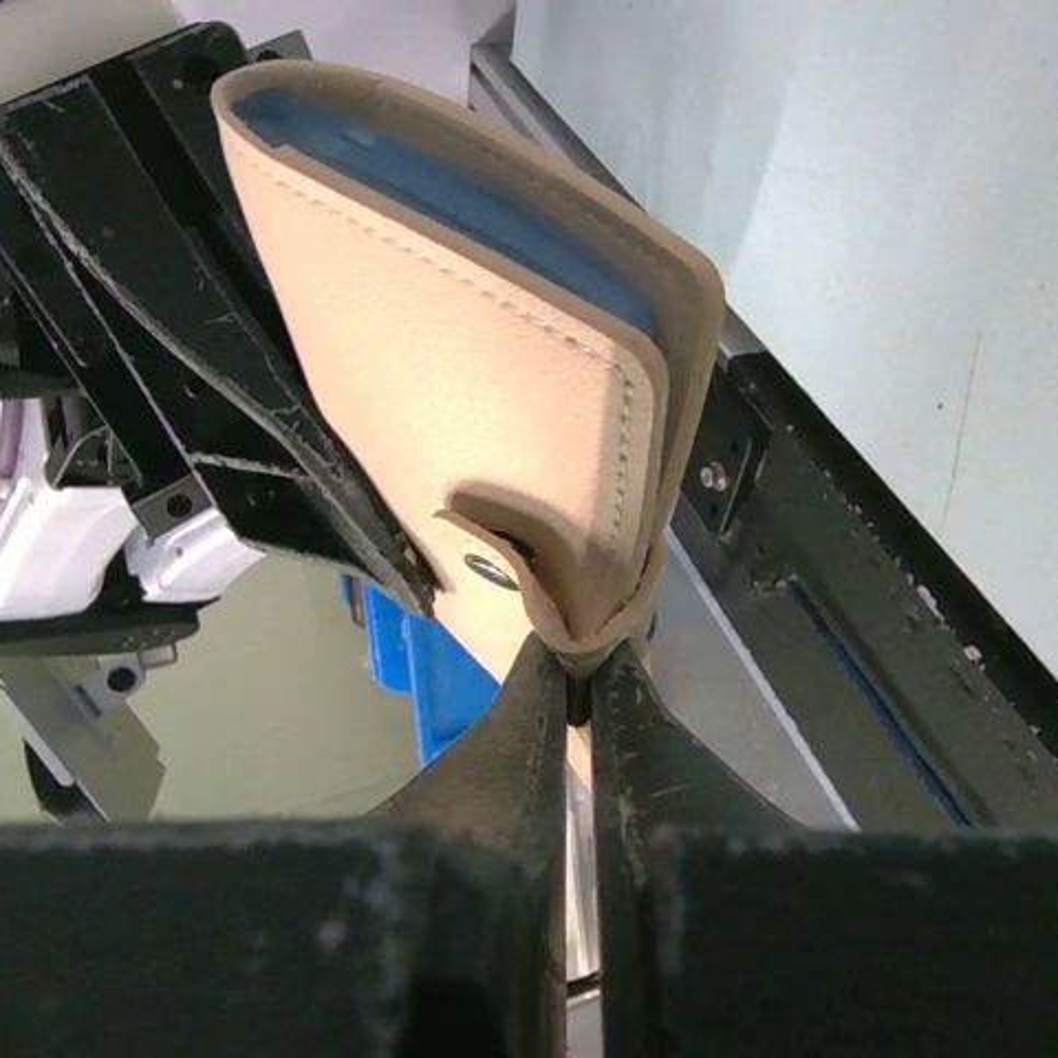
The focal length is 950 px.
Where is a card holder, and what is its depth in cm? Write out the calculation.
Location: (505, 386)
Edges: (374, 75), (656, 594)
Span in the image = sqrt((656 - 374)^2 + (594 - 75)^2) = 591 px
True span: about 7.4 cm
Distance = focal length * true span / span in the image = 950 * 7.4 / 591 = 11.9 cm
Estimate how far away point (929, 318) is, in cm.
32.1
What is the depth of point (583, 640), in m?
0.125
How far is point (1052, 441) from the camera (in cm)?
28.6
